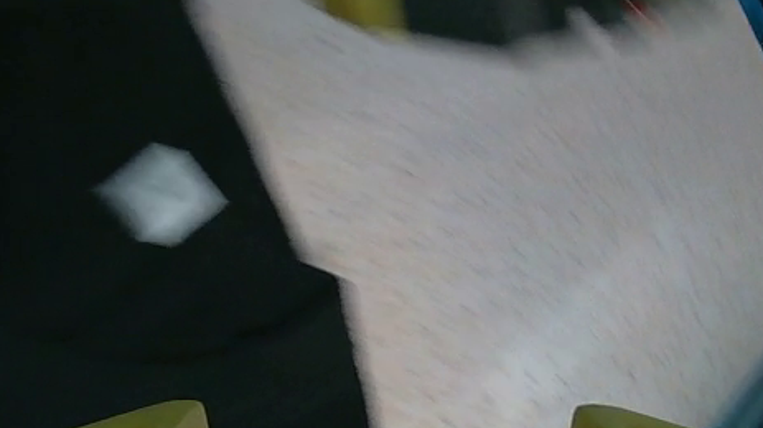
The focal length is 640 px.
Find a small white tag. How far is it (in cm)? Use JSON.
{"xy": [165, 195], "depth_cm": 24.0}
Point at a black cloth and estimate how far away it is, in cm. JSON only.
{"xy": [28, 53], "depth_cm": 21.8}
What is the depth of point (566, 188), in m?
0.362
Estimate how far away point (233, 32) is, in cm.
28.0
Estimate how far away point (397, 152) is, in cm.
30.9
